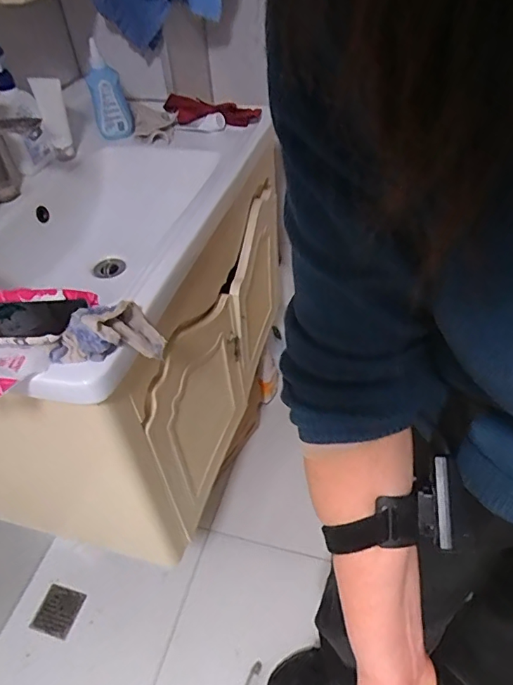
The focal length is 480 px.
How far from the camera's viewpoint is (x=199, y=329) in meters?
0.816

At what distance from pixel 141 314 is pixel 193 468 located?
1.289 feet

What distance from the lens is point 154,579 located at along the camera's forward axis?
47.44 inches

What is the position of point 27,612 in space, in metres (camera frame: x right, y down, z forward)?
(-0.551, 0.649, 1.167)

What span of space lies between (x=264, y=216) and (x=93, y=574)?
0.987 m

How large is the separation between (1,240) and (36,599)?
0.888 m

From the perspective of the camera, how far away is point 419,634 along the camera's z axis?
1.172 ft

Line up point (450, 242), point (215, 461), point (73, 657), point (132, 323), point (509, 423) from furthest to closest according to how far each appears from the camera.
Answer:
point (73, 657) > point (215, 461) > point (132, 323) > point (509, 423) > point (450, 242)

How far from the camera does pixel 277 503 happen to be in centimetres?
132.5

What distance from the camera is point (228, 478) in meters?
1.354

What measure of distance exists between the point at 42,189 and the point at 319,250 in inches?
33.60

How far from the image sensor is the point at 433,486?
364 mm

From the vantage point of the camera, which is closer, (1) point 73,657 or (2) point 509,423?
(2) point 509,423

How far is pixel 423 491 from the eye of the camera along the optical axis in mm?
364

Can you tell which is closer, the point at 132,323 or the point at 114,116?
the point at 132,323

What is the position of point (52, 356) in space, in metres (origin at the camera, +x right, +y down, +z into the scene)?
(-0.221, 0.016, 0.524)

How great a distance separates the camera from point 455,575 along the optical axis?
0.557 m

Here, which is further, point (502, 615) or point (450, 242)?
point (502, 615)

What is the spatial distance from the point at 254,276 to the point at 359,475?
0.772 m

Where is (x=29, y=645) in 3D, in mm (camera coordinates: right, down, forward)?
(-521, 695, 1113)

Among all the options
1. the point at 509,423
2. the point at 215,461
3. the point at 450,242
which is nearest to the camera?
the point at 450,242

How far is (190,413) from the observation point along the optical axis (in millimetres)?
823

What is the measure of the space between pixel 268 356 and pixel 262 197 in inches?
23.08
